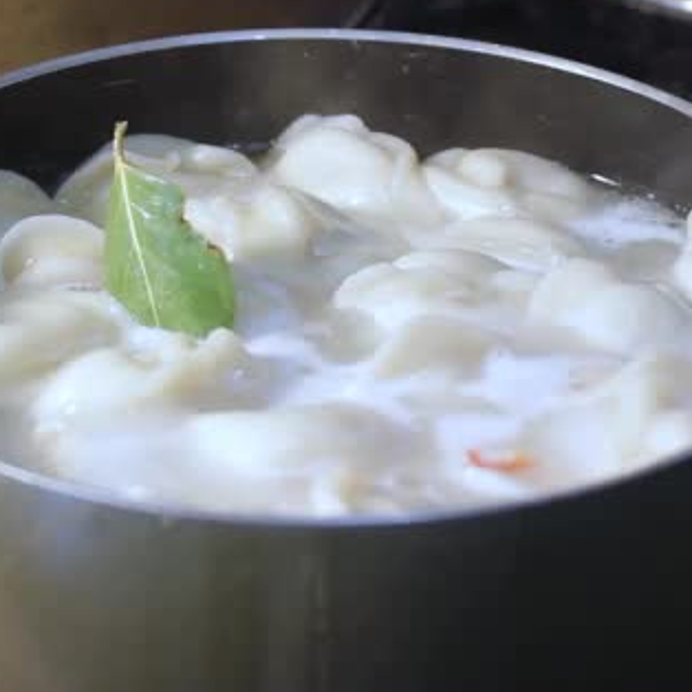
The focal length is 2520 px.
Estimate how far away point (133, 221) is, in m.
0.473
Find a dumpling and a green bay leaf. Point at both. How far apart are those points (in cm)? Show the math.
Dumpling: pixel (148, 377), depth ≈ 44.7 cm
Green bay leaf: pixel (161, 254), depth ≈ 46.5 cm
Gap across the image ≈ 2.2 cm
Depth gap = 46.5 − 44.7 = 1.8 cm
Straight-line distance = √(gap across the image² + depth gap²) = √(2.2² + 1.8²) = 2.8 cm
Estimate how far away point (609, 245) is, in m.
0.534
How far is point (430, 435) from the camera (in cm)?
44.5
